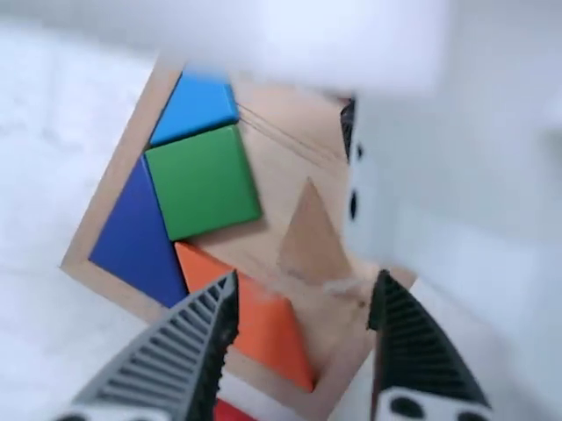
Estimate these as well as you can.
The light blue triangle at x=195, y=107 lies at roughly 152 millimeters from the camera.
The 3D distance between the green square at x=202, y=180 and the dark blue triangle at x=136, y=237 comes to 38 millimeters.
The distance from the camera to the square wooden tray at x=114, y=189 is 164 millimeters.
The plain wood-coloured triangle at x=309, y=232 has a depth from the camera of 154 millimeters.
